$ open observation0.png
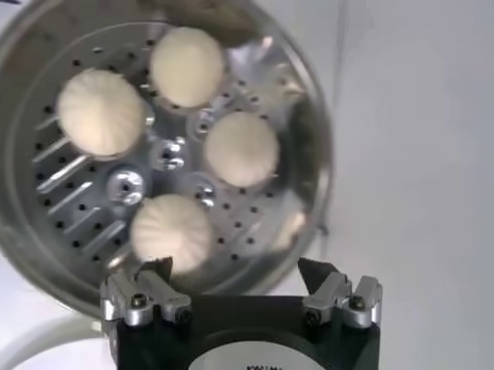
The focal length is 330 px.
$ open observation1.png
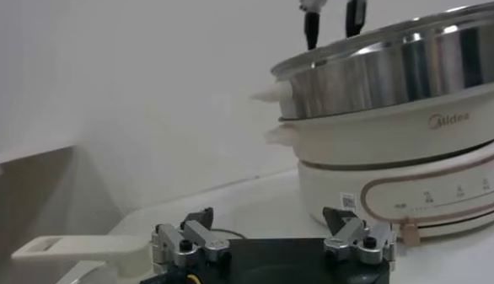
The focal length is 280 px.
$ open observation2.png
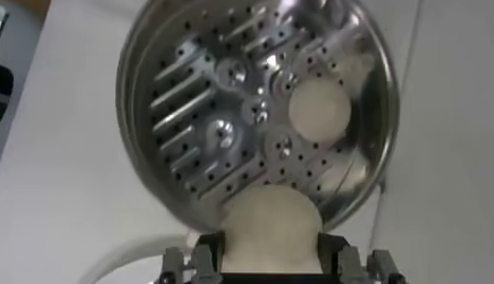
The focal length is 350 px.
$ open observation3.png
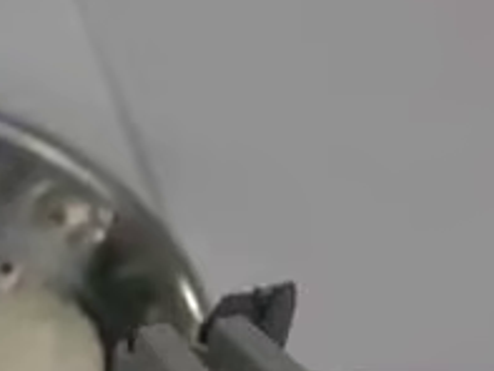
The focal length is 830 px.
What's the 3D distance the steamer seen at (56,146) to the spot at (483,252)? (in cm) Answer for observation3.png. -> Approximately 22.6 cm
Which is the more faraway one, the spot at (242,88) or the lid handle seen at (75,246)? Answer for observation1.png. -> The spot at (242,88)
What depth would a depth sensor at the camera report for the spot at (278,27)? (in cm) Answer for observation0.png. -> Approximately 31.1 cm
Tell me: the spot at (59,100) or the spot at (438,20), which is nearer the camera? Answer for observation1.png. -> The spot at (438,20)
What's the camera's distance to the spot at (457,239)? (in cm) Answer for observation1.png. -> Approximately 25.9 cm
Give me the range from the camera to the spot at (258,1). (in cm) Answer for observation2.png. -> Approximately 42.5 cm
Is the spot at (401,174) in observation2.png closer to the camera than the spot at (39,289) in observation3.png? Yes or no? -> No
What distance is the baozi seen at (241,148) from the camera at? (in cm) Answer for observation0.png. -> Approximately 32.5 cm
